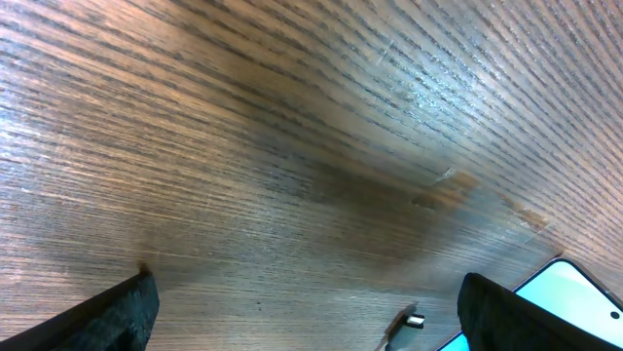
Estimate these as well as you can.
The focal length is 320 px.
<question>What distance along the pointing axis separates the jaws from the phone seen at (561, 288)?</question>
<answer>About 60mm.</answer>
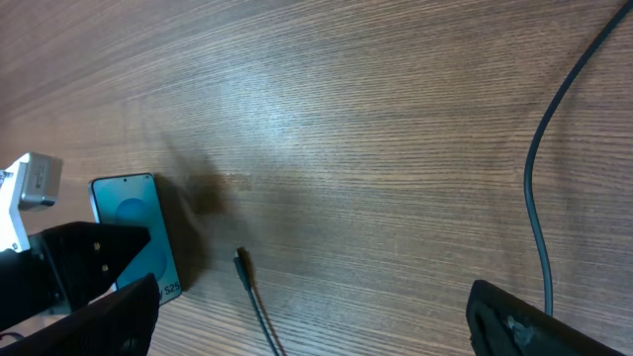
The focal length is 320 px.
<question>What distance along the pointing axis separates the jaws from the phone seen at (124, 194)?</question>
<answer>About 223mm.</answer>
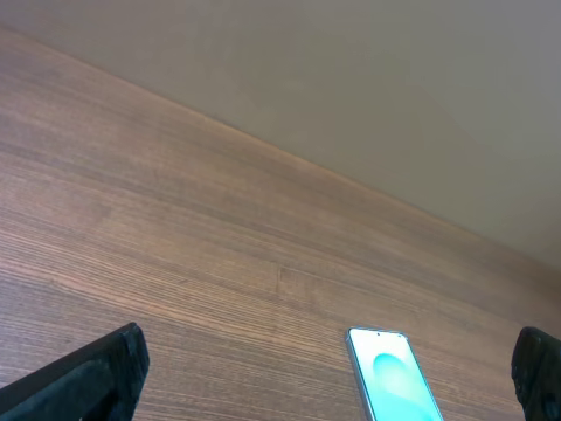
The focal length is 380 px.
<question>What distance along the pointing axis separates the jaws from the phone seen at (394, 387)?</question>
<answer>About 151mm.</answer>
